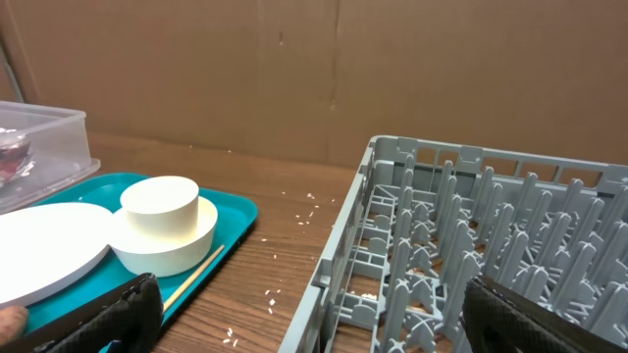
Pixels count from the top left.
- i need the depth for the white plate at pixel (53, 234)
Answer in inches. Leave out the unit.
= 15.5
- do i go right to grab the white plate at pixel (53, 234)? Write 1 for yes and 0 for no.
= 0
